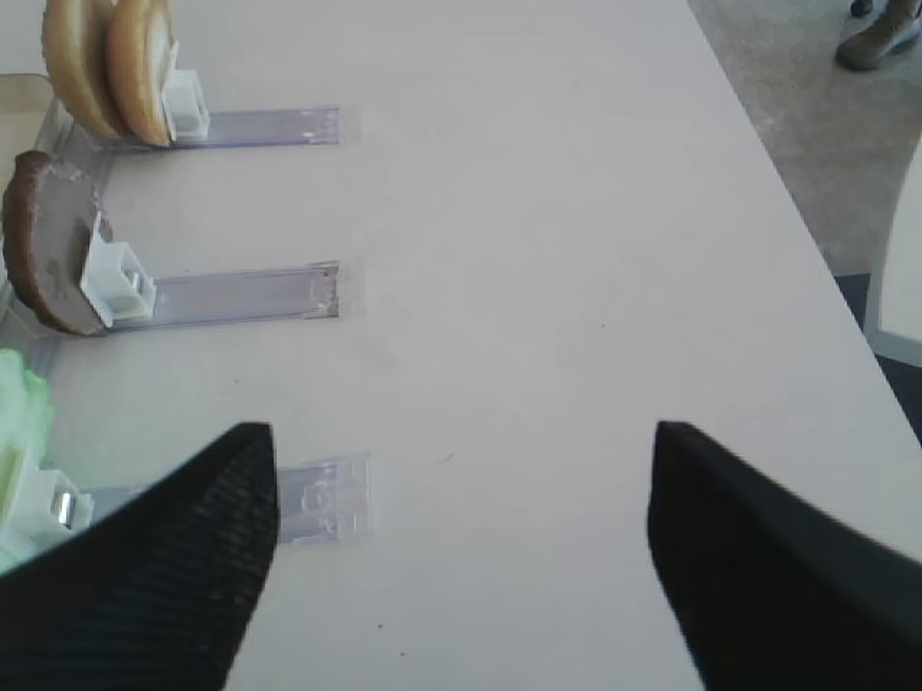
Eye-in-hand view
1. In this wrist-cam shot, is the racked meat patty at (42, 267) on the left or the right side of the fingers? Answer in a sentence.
With respect to the fingers, the racked meat patty at (42, 267) is located on the left.
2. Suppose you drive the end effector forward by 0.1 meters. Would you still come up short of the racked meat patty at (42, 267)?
Yes
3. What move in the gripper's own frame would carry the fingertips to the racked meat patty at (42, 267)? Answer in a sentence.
Using the gripper's own axes, the move from the fingertips to the racked meat patty at (42, 267) is 0.186 meters to the left, 0.025 meters down and 0.199 meters forward.
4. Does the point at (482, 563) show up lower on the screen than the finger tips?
Yes.
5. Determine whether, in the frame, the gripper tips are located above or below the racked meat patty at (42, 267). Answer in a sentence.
The gripper tips appear below the racked meat patty at (42, 267) in the frame.
